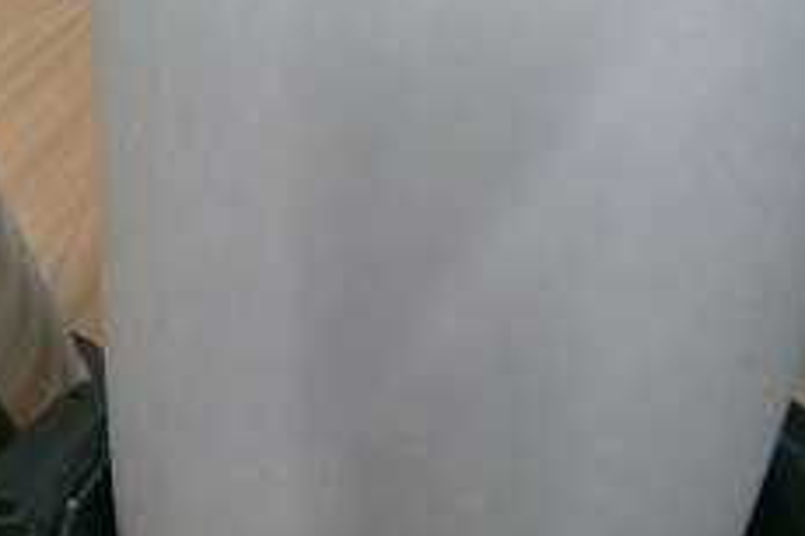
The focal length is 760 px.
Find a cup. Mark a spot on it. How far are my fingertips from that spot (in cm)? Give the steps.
Where the fingertips would meet: at (398, 418), depth ~ 11.2 cm
Cup: at (463, 359), depth ~ 5.3 cm
Forward = object depth - fingertip depth = 5.3 - 11.2 = -5.9 cm
Right of the fingertips ~ -0.1 cm
Down from the fingertips ~ -0.8 cm
Distance = sqrt(forward**2 + right**2 + down**2) = sqrt((-5.9)**2 + (-0.1)**2 + (-0.8)**2) = 6.0 cm
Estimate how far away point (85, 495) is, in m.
0.07
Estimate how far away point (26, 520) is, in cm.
6.6
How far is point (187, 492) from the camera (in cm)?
6.3
